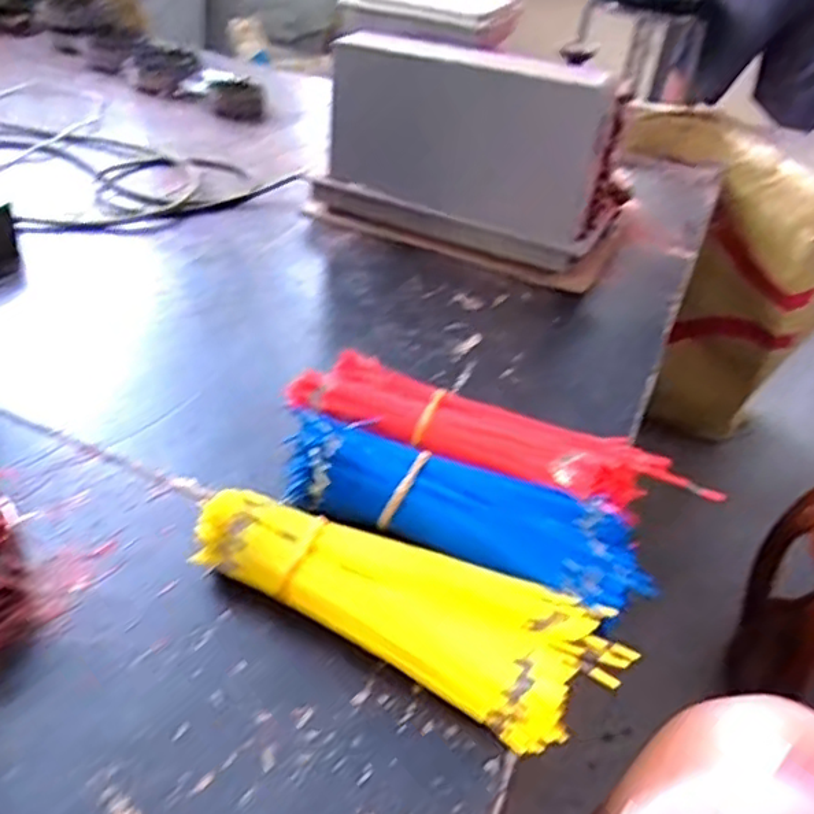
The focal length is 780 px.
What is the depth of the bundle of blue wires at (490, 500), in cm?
52.7
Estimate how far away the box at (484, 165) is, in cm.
84.6
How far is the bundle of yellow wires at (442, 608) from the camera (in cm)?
46.9
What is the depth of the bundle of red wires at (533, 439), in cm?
58.5
